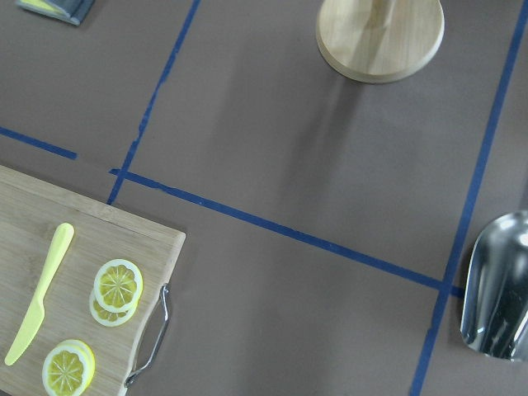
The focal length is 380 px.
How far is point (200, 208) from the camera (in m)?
0.46
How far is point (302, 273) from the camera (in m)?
0.43
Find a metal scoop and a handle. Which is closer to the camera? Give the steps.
Metal scoop: at (496, 301), depth ~ 36.9 cm
Handle: at (63, 235), depth ~ 45.6 cm
Depths: 36.9 < 45.6
Closer: metal scoop
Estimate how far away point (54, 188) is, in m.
0.48
